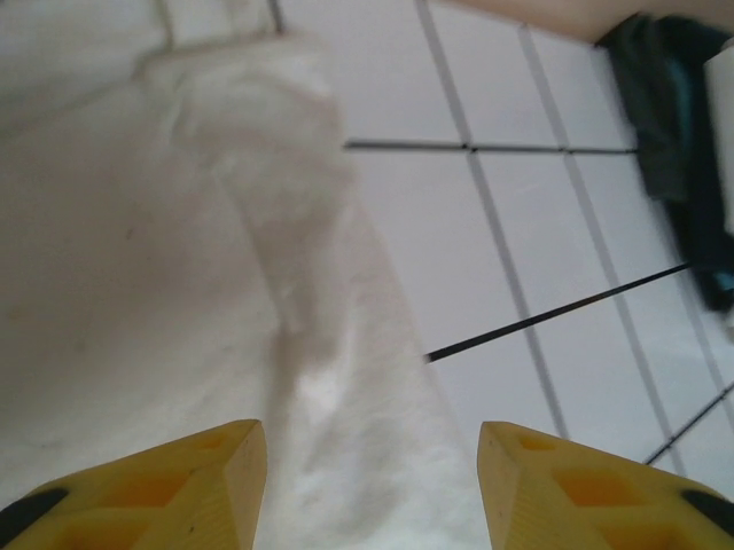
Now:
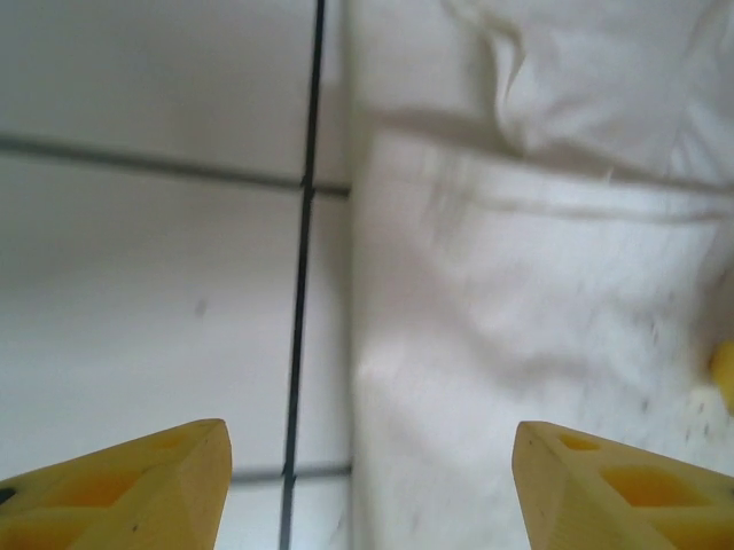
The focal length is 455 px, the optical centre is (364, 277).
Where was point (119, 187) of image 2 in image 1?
out of view
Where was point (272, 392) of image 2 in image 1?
out of view
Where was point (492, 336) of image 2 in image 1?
out of view
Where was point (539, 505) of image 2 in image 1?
on the gripper
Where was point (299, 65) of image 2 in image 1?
out of view
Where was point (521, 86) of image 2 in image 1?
out of view
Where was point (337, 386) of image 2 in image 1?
out of view
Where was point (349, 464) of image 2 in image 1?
out of view
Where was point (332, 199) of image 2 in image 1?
out of view
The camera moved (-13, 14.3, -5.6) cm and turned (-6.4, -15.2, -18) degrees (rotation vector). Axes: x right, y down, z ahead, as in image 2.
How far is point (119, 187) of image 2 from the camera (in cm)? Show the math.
Same point in image 1: out of view, so can't triangulate
Depth by eye ≈ 13.9 cm
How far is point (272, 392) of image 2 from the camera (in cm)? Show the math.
Same point in image 1: out of view, so can't triangulate
Depth by eye ≈ 15.3 cm
